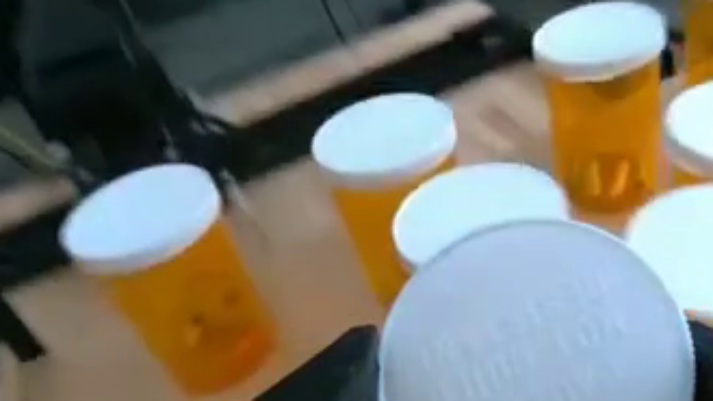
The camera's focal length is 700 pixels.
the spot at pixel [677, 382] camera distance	89 millimetres
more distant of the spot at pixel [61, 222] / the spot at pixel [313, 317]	the spot at pixel [61, 222]
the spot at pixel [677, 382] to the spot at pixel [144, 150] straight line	578 millimetres
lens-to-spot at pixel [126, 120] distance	602 millimetres
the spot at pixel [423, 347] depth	102 millimetres
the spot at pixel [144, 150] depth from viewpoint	621 millimetres
